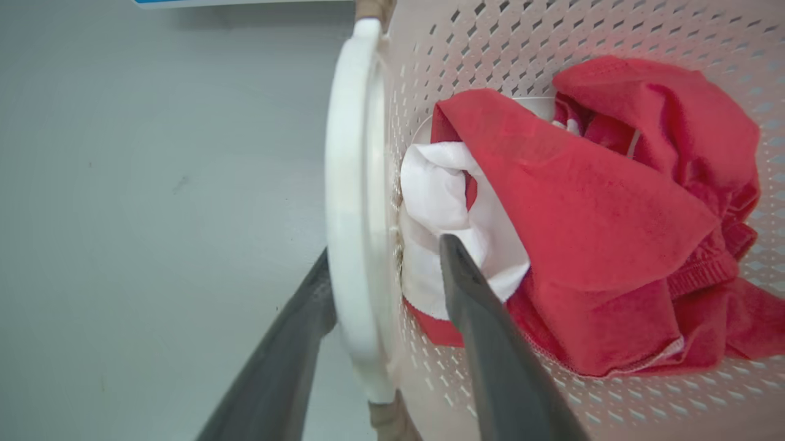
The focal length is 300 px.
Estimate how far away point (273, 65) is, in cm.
25.8
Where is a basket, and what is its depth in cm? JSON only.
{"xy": [456, 46], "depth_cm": 16.1}
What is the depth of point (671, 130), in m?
0.158
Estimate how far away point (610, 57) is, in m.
0.173
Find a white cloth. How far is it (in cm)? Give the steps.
Location: (434, 215)
Edge pixels: (401, 232), (513, 228)
Size in the image = sqrt((513 - 401)**2 + (232 - 228)**2) = 112 px
Actual size ~ 6.1 cm
Depth = focal length * actual size / size in the image = 300 * 6.1 / 112 = 16.3 cm
